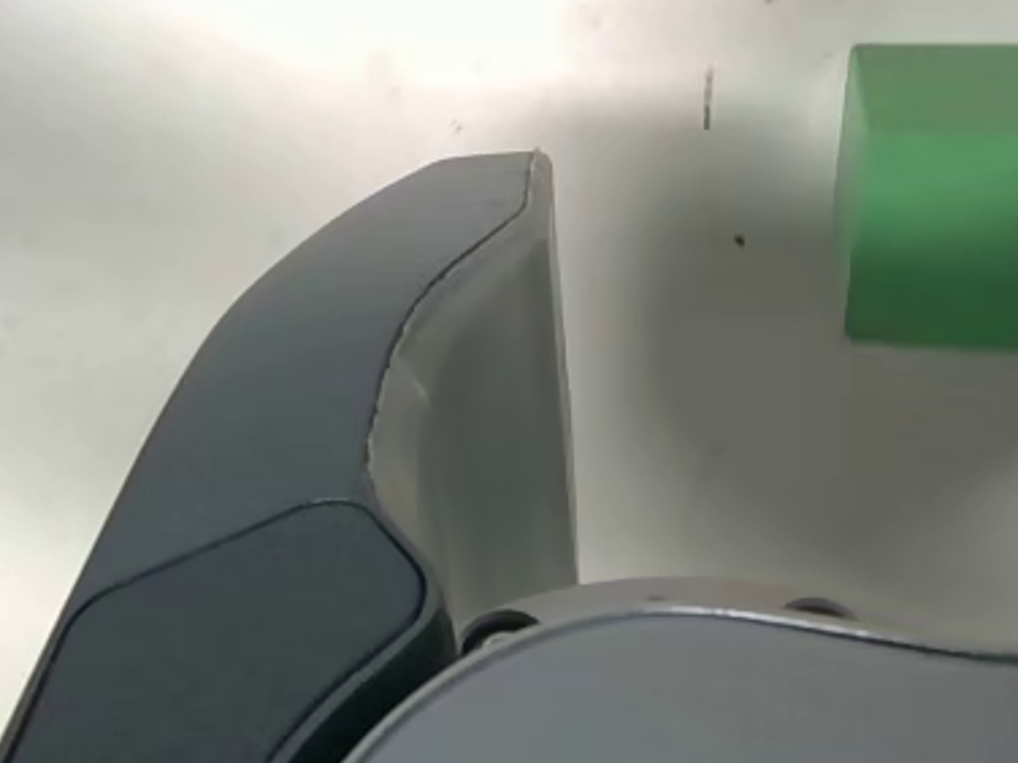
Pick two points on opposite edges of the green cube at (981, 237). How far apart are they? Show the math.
Real size ≈ 5.5 cm
Endpoints: (976, 350), (992, 45)
Size in the image = √((992 - 976)² + (350 - 45)²) = 305 px
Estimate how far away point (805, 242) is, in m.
0.219
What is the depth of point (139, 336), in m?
0.267
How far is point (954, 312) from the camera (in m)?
0.173
